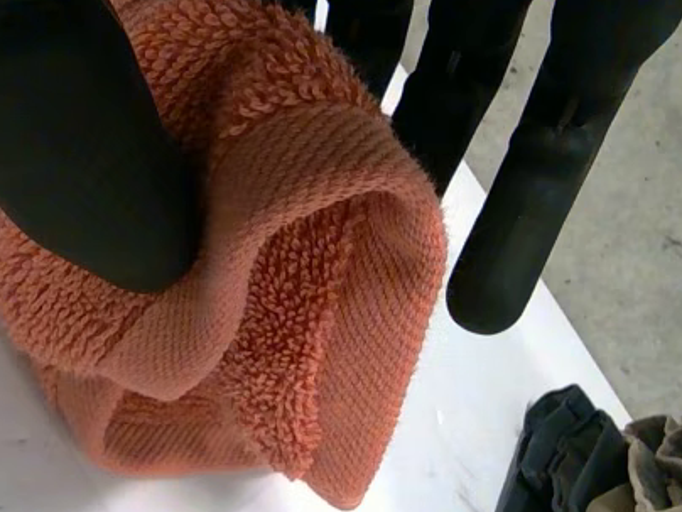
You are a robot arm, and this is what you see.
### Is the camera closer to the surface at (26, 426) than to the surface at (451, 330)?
yes

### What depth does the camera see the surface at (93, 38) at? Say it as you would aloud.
seven centimetres

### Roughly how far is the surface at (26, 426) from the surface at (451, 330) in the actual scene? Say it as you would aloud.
twenty-seven centimetres

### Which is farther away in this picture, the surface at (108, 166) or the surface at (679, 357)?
the surface at (679, 357)

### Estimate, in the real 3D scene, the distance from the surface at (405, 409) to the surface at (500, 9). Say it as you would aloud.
eighteen centimetres

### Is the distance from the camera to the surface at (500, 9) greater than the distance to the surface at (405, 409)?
no

